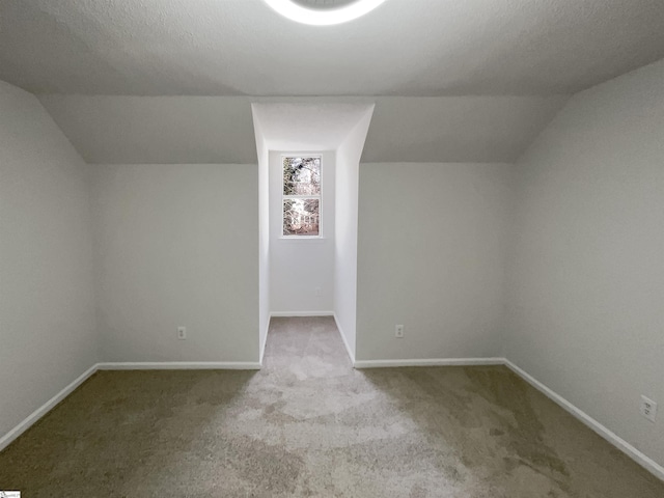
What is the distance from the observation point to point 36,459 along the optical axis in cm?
197

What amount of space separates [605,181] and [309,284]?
135 inches

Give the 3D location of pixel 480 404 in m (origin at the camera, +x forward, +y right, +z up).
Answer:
(2.58, 1.10, -1.15)

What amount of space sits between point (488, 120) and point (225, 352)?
2.94m

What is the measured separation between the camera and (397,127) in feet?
8.92

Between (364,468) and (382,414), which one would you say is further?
(382,414)

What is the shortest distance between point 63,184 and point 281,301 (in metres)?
2.82

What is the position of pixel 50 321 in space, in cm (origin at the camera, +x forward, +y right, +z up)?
(248, -201, -51)

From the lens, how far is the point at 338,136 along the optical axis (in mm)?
3680

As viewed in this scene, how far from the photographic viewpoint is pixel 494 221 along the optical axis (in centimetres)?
318

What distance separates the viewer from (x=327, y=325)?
444 cm

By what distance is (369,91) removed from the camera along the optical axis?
2.39 meters

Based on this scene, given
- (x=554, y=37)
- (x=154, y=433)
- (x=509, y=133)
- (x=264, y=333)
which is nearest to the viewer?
(x=554, y=37)

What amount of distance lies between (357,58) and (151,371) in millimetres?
2982

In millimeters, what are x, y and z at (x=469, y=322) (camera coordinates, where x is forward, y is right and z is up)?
(3248, 1281, -682)

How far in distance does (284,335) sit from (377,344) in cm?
128

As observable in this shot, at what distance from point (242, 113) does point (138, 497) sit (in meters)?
2.40

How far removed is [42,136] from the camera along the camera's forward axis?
2.43m

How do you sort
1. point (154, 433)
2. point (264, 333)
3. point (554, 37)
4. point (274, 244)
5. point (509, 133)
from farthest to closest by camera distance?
point (274, 244)
point (264, 333)
point (509, 133)
point (154, 433)
point (554, 37)

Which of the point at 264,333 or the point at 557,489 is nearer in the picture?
the point at 557,489

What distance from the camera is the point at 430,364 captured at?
10.6 ft

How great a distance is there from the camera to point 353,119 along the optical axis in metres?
3.00

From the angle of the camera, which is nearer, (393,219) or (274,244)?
(393,219)
